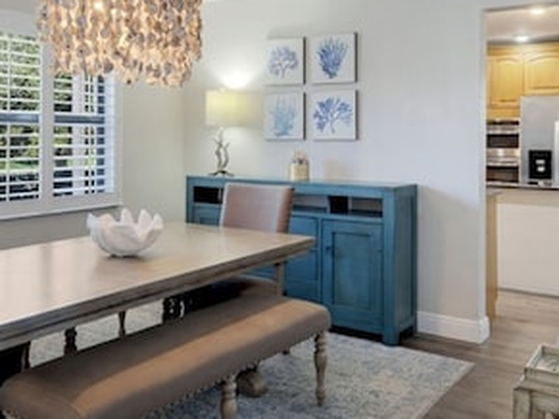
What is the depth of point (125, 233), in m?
2.820
